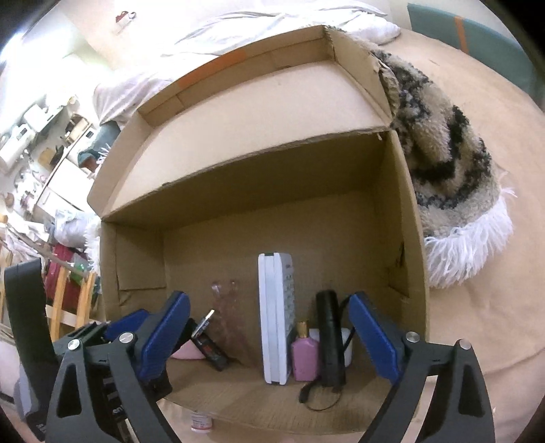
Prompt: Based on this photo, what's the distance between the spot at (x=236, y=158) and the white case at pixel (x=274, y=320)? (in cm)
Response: Approximately 12.4 centimetres.

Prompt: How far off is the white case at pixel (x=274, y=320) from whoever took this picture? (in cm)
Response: I'd say 16.0 centimetres.

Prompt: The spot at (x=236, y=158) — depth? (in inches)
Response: 4.7 inches.

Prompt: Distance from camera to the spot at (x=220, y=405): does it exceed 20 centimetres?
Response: no

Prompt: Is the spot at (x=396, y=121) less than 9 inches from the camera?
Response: yes

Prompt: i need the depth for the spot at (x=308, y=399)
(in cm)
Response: Roughly 12.5 centimetres.

